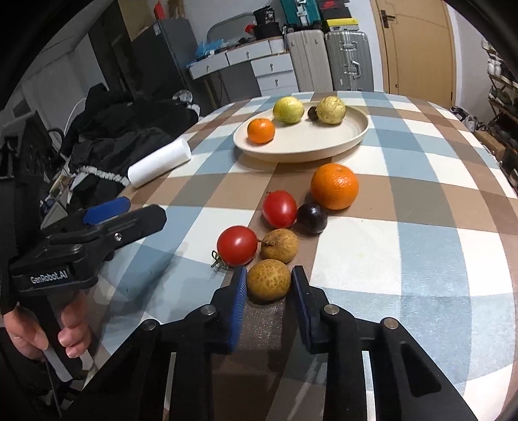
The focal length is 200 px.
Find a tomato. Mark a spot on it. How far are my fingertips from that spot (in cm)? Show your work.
Where the fingertips would meet: at (270, 279), depth ≈ 12.9 cm
Tomato: at (279, 205), depth ≈ 15.5 cm
Forward = object depth − fingertip depth = 15.5 − 12.9 = 2.6 cm
Right of the fingertips ≈ 0.8 cm
Down from the fingertips ≈ -5.1 cm
Total distance = √(forward² + right² + down²) = √(2.6² + 0.8² + (-5.1)²) = 5.8 cm
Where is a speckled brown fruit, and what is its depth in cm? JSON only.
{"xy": [268, 281], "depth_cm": 11.2}
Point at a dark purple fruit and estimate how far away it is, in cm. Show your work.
Pixel: (311, 217)
Opposite edges: (300, 206), (324, 228)
Size in pixels = √((324 − 300)² + (228 − 206)²) = 33 px
Physical size ≈ 2.5 cm
Distance from the camera = focal length × physical size / size in pixels = 200 × 2.5 / 33 = 15.2 cm
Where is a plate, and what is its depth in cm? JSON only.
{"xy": [306, 141], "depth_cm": 25.6}
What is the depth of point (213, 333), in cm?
6.7
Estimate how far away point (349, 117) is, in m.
0.266
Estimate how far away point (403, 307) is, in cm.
9.9
